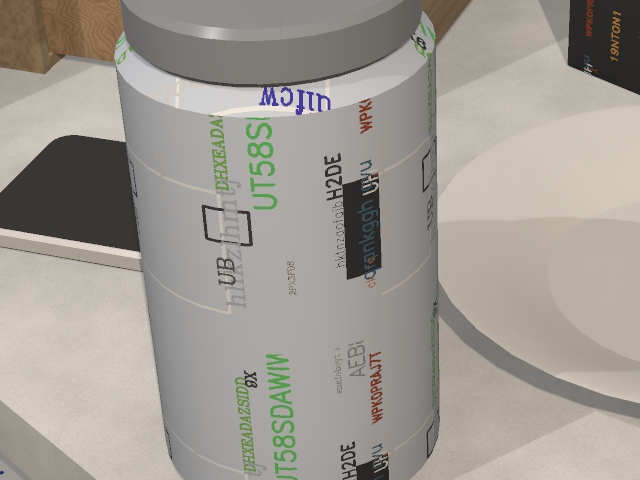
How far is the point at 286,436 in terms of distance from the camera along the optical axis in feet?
1.363

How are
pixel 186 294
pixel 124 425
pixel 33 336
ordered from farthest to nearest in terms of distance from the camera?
pixel 33 336, pixel 124 425, pixel 186 294

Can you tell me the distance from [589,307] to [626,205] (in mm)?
65

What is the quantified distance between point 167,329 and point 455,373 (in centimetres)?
11.3

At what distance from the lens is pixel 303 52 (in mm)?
359

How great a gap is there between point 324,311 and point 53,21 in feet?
1.060

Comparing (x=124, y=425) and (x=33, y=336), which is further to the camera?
(x=33, y=336)

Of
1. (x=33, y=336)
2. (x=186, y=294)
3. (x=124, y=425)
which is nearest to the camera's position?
(x=186, y=294)

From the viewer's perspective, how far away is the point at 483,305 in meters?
0.491

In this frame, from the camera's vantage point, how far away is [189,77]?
36.7 centimetres

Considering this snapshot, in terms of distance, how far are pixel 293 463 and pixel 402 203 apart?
8.0 cm

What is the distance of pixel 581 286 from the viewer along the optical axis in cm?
52.0

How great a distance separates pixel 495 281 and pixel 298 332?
129 mm

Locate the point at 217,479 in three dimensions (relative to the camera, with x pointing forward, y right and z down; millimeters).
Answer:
(433, -28, 66)

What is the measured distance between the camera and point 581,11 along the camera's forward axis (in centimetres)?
64.2

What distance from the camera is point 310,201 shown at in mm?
377

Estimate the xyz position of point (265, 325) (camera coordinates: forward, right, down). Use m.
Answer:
(0.396, -0.014, 0.022)

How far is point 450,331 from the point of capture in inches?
20.06

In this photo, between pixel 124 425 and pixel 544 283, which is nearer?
pixel 124 425

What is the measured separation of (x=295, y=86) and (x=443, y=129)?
26.2 cm

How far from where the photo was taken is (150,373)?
1.637 feet

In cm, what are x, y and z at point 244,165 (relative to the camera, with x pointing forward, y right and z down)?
(37.1, -1.8, -1.8)

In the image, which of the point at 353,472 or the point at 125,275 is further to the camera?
the point at 125,275
